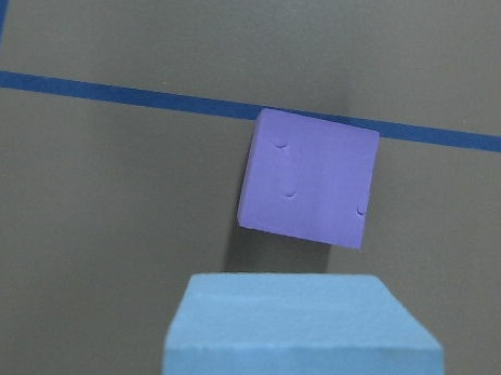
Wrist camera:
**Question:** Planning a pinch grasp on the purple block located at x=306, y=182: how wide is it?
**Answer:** About 2.4 in.

